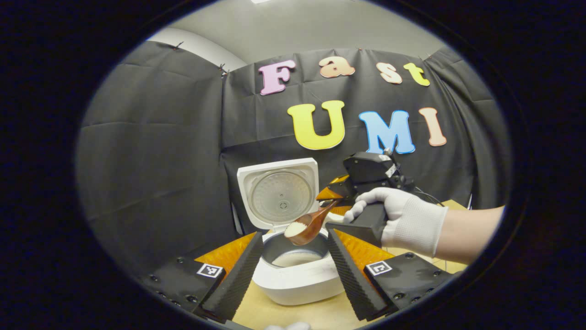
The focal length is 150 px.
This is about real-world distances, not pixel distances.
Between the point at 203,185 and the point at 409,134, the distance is 140.4 centimeters.
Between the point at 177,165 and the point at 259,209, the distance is 58.8 centimeters.
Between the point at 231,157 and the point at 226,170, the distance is 11.1 centimeters.
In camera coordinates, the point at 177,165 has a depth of 63.9 centimeters.
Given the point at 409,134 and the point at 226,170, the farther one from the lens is the point at 226,170.
